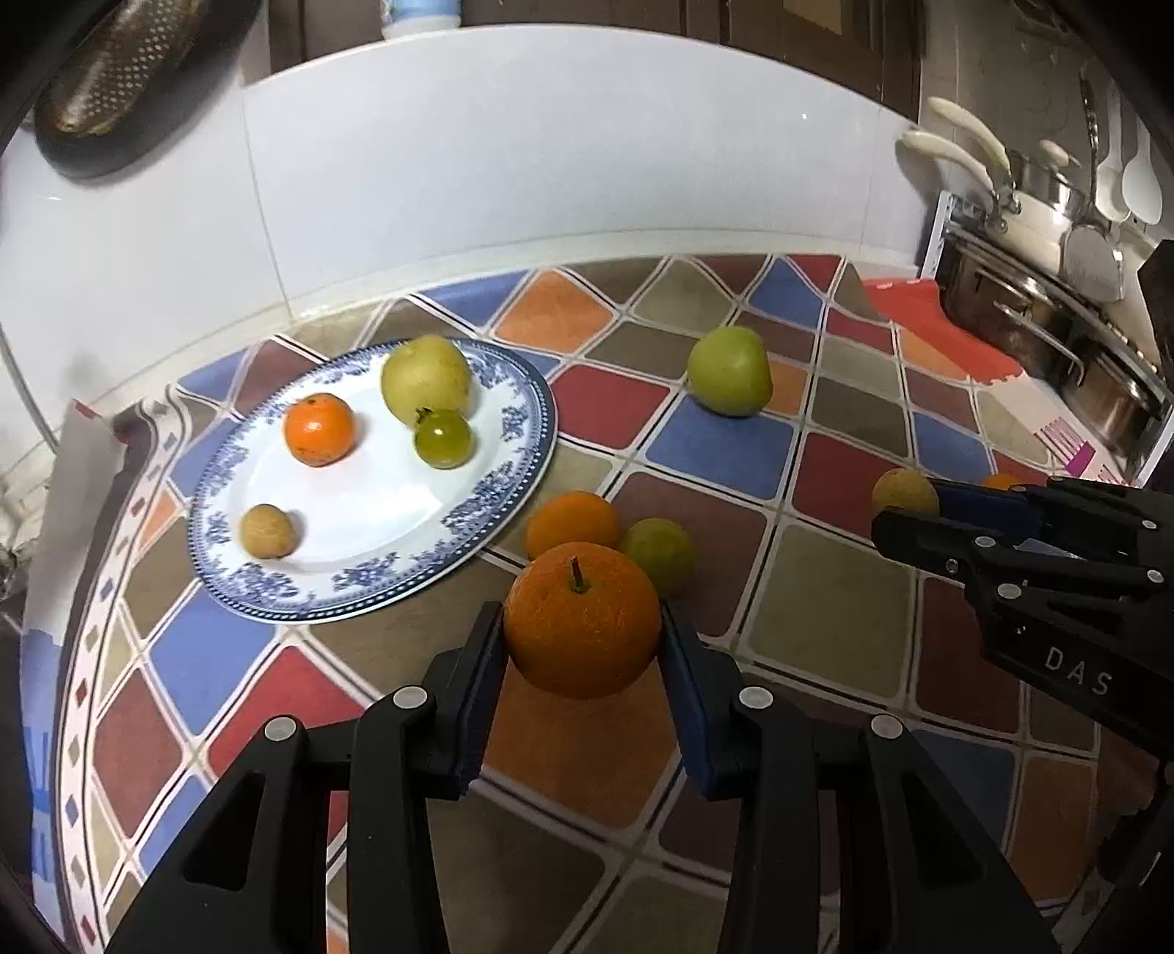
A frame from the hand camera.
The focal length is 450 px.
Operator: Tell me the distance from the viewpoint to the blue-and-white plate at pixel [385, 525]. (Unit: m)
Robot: about 0.189 meters
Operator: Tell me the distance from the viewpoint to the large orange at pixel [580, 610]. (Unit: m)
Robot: about 0.097 meters
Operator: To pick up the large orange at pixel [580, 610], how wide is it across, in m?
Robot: about 0.037 meters
